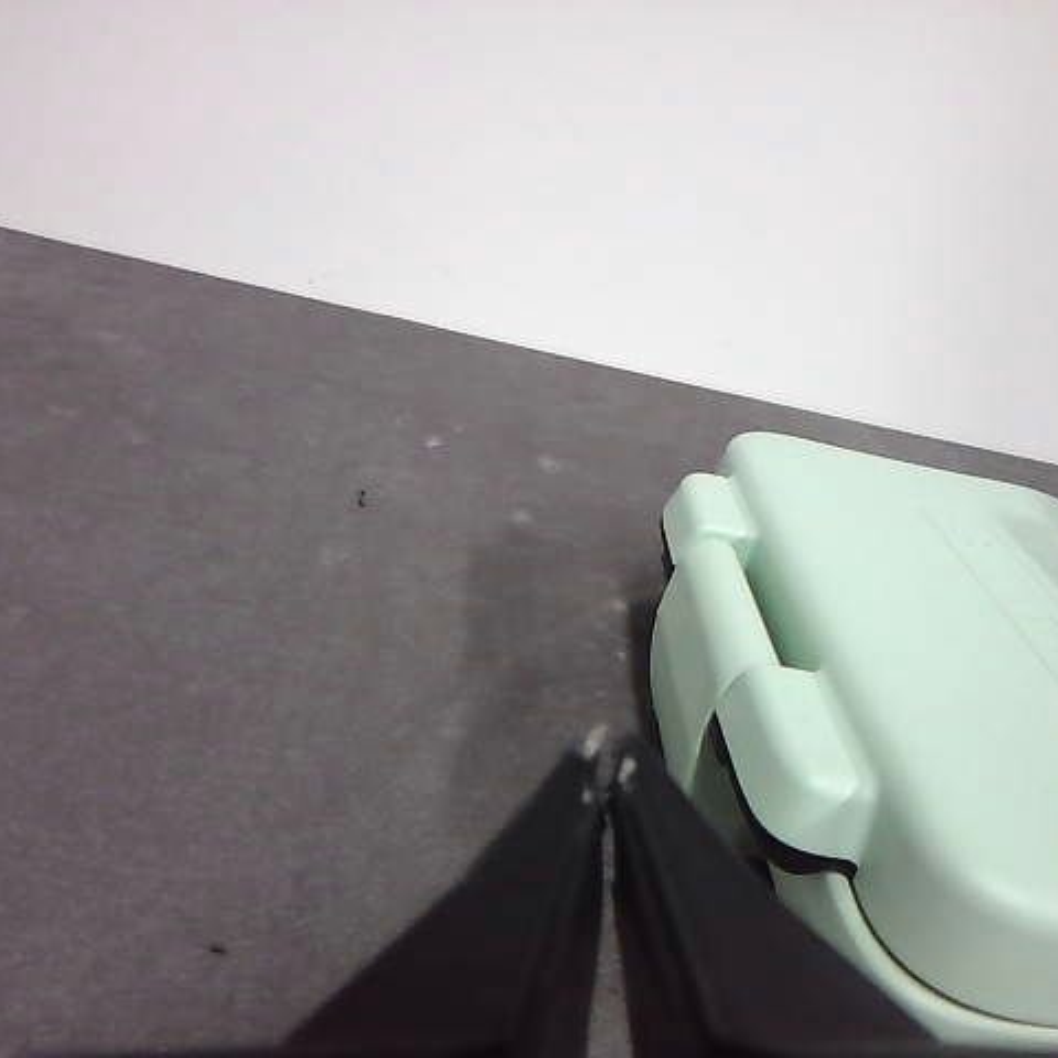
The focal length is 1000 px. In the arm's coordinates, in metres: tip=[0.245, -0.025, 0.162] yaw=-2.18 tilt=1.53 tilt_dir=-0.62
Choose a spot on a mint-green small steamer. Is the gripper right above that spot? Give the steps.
Mint-green small steamer: pixel (1003, 765)
Going straight down, the gripper lands: below the image
Error right in the image: about 0.109 m
Error up in the image: about 0.102 m
Image right, in the arm's axes = (cos(yaw), sin(yaw)) = (cos(-2.18), sin(-2.18)) = (-0.572, -0.820)
Image up, in the arm's axes = (-sin(yaw), cos(yaw)) = (0.820, -0.572)
Move = error right * image right + error up * image up = 0.109 * (-0.572, -0.820) + 0.102 * (0.820, -0.572) = (0.021, -0.148) m
New position = tip + move = (0.245, -0.025) + (0.021, -0.148) = (0.266, -0.173) m
Length of the move = sqrt(0.021^2 + (-0.148)^2) = 0.149 m
Lined up (within 0.02 m)? 0.149 >= 0.02, so no
